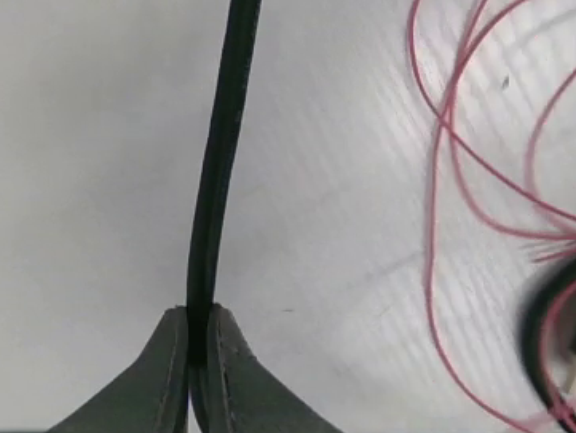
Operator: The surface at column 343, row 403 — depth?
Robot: 22.5 centimeters
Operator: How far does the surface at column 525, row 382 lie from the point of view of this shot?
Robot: 21.8 centimeters
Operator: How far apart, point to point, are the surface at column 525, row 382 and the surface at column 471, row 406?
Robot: 1.9 centimeters
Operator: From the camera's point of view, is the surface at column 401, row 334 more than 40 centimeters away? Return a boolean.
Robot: false
